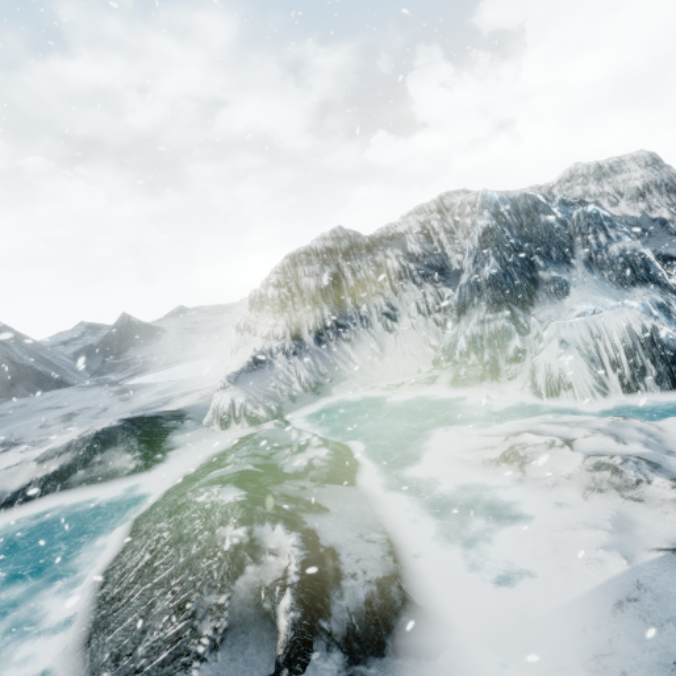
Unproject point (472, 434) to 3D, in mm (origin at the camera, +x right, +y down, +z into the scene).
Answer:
(2524, 1818, 8022)

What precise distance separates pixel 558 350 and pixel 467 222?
1007cm

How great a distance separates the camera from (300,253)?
16134 mm

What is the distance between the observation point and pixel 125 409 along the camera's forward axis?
53.2 ft

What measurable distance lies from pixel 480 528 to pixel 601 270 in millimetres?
10435

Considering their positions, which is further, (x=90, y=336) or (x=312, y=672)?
(x=90, y=336)

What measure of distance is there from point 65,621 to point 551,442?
7.17 m

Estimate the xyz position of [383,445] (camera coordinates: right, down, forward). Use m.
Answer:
(0.94, 2.26, 8.92)

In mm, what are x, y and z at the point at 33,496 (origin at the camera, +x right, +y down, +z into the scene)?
(-6746, 3507, 9131)

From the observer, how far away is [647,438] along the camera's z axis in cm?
647

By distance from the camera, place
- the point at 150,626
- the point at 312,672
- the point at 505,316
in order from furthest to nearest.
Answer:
1. the point at 505,316
2. the point at 150,626
3. the point at 312,672

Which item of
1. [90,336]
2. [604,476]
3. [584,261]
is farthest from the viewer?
[90,336]

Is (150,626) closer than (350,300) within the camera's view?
Yes

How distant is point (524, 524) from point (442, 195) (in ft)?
55.2

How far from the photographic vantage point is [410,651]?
3.85 meters

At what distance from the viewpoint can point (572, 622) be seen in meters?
3.92

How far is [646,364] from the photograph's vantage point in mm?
8368

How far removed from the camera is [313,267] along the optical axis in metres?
15.9

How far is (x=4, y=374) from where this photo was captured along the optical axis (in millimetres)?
24161

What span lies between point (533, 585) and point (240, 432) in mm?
7858

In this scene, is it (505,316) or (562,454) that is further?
(505,316)

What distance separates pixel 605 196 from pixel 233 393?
15970mm

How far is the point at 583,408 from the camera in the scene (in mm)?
8368
